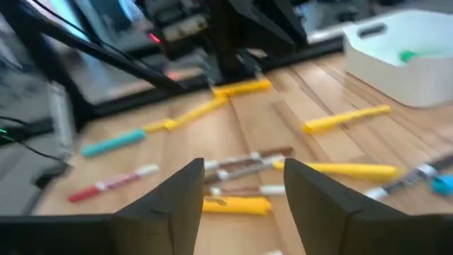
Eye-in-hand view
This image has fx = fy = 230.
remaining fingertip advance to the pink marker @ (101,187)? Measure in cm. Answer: approx. 18.9 centimeters
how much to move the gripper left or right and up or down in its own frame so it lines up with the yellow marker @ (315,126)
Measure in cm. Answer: 12.0 centimeters to the right, 5.7 centimeters down
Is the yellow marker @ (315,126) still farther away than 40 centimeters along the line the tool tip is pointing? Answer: no
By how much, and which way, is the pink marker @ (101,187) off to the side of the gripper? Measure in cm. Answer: 19.2 centimeters to the left
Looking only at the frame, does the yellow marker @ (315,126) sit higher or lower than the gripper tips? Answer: higher
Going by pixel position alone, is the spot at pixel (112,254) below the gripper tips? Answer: yes
